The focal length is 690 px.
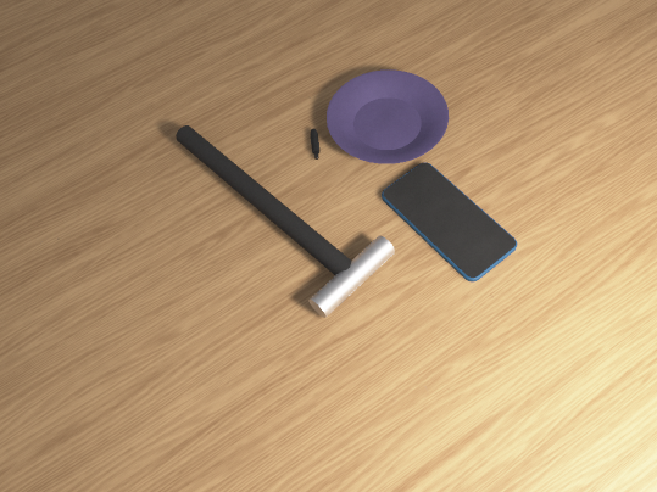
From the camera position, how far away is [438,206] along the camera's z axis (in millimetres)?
809

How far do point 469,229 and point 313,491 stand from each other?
33.7 centimetres

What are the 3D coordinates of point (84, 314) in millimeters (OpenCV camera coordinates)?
(-276, 78, 780)

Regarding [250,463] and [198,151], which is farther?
[198,151]

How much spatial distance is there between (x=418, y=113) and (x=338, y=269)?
0.257m

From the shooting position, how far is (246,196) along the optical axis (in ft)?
2.701

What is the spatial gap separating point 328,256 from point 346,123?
0.673ft

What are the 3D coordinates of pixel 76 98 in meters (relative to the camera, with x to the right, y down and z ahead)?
(-0.346, -0.203, 0.949)

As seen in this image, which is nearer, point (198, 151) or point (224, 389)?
point (224, 389)

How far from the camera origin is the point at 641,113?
2.845 feet

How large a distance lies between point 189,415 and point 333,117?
407 millimetres

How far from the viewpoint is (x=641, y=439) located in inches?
26.25

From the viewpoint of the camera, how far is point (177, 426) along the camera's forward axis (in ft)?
2.318

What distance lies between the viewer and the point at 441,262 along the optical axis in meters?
0.781

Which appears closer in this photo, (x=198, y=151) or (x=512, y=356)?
(x=512, y=356)

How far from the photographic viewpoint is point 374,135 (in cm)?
87.5

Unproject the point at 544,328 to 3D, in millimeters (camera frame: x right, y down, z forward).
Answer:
(231, 88, 732)

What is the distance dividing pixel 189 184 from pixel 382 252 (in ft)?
0.873

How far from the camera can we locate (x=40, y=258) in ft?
2.696

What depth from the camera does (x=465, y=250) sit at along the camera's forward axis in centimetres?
77.7

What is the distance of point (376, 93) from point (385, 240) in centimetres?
23.7
